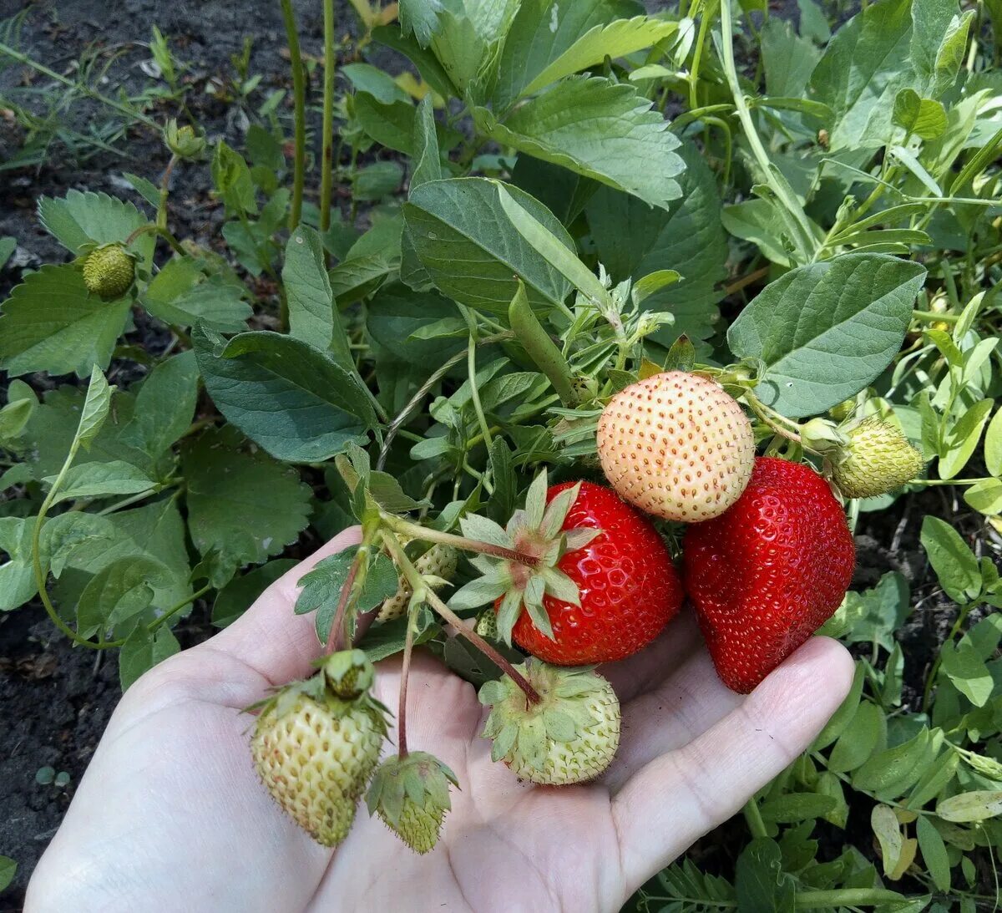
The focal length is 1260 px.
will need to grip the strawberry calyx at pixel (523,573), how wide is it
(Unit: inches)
roughly 1.4in

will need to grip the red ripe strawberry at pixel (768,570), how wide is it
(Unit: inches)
roughly 1.4in

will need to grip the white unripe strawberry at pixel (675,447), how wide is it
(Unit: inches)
roughly 1.3in

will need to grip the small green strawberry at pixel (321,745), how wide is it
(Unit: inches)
roughly 0.9in

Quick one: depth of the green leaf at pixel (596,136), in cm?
29.3cm, roughly.

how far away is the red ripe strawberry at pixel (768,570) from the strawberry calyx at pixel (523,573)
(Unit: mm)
approx 52mm

